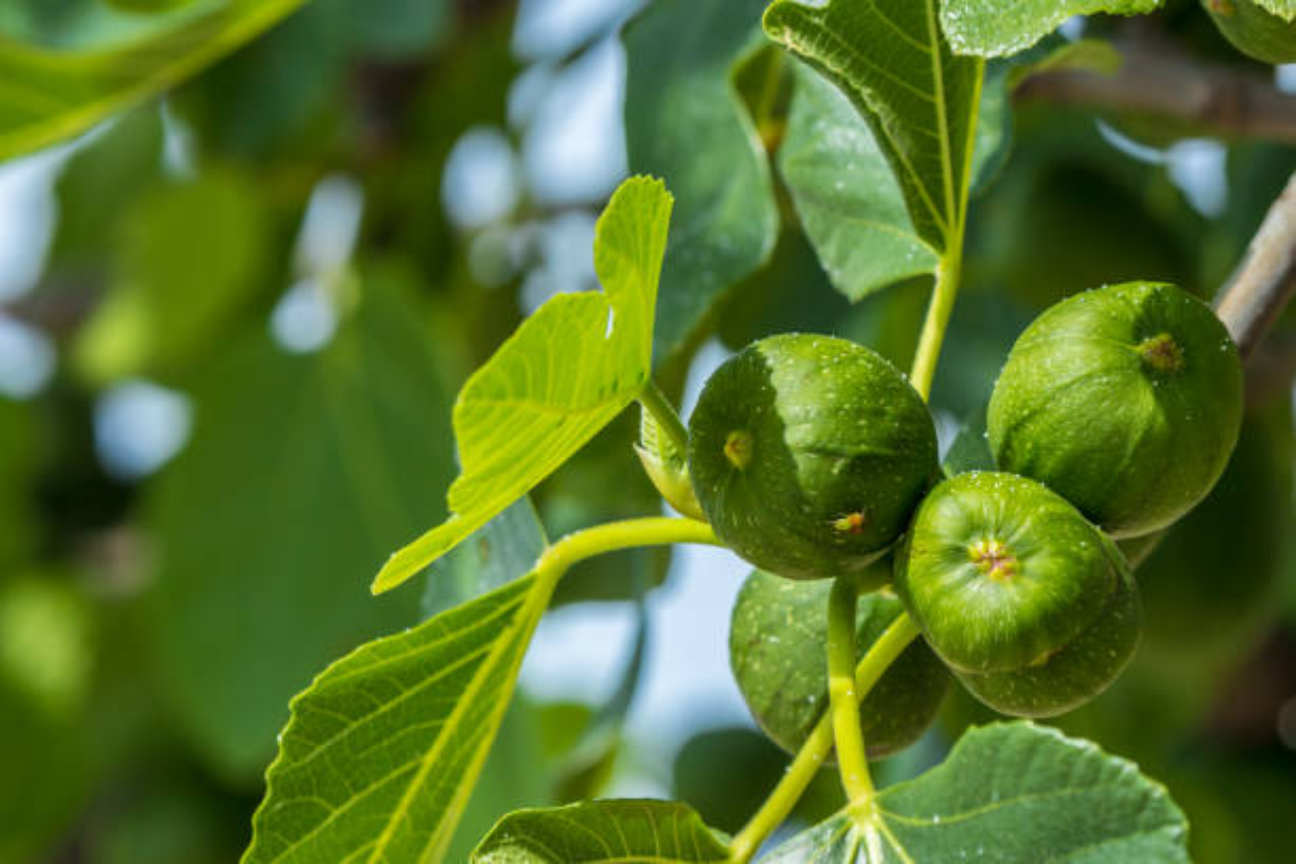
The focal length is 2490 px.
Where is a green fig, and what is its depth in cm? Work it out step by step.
Position in the image: (1121, 405)
Edges: (996, 458), (1237, 354)
Apparent size = √((1237 − 996)² + (458 − 354)²) = 262 px
Actual size ≈ 4.1 cm
Distance = focal length × actual size ÷ apparent size = 2490 × 4.1 ÷ 262 = 39.0 cm
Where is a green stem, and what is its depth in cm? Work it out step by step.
Position in the image: (846, 691)
Edges: (839, 577), (854, 801)
Apparent size = √((854 − 839)² + (801 − 577)²) = 225 px
Actual size ≈ 3.5 cm
Distance = focal length × actual size ÷ apparent size = 2490 × 3.5 ÷ 225 = 38.7 cm
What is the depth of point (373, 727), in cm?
42.3
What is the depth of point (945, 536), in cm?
37.2
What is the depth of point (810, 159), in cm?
49.0
